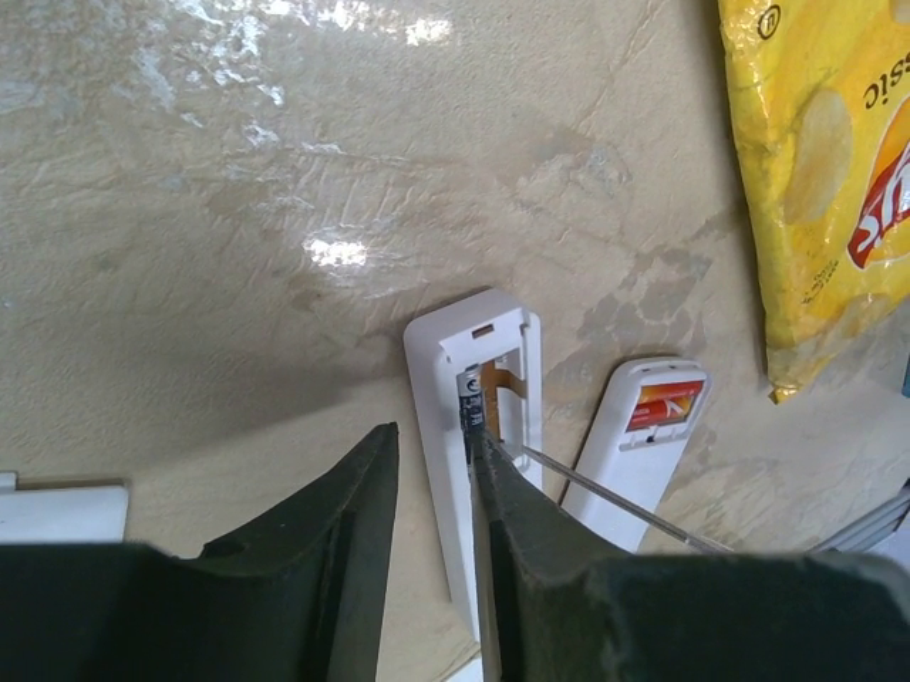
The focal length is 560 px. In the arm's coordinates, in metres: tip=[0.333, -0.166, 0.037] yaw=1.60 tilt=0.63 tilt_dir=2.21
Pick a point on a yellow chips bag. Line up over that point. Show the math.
Yellow chips bag: at (816, 67)
Where the gripper would land: (408, 409)
Gap right in the picture ≈ 0.154 m
Gap up in the picture ≈ 0.089 m
Picture right, in the arm's axes = (cos(yaw), sin(yaw)) = (cos(1.60), sin(1.60)) = (-0.029, 1.000)
Picture up, in the arm's axes = (-sin(yaw), cos(yaw)) = (-1.000, -0.029)
Move = gap right × picture right + gap up × picture up = 0.154 × (-0.029, 1.000) + 0.089 × (-1.000, -0.029) = (-0.093, 0.151) m
Target = tip + move = (0.333, -0.166) + (-0.093, 0.151) = (0.240, -0.015) m
Length of the move = √((-0.093)² + 0.151²) = 0.177 m
Lined up before the move (within 0.02 m)? 0.177 ≥ 0.02, so no
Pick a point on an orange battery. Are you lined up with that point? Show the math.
Orange battery: at (668, 411)
Where the gripper would land: (408, 409)
Gap right in the picture ≈ 0.119 m
Gap up in the picture ≈ -0.041 m
Picture right, in the arm's axes = (cos(yaw), sin(yaw)) = (cos(1.60), sin(1.60)) = (-0.029, 1.000)
Picture up, in the arm's axes = (-sin(yaw), cos(yaw)) = (-1.000, -0.029)
Move = gap right × picture right + gap up × picture up = 0.119 × (-0.029, 1.000) + (-0.041) × (-1.000, -0.029) = (0.038, 0.120) m
Target = tip + move = (0.333, -0.166) + (0.038, 0.120) = (0.371, -0.046) m
Length of the move = √(0.038² + 0.120²) = 0.126 m
Lined up (within 0.02 m)? 0.126 ≥ 0.02, so no
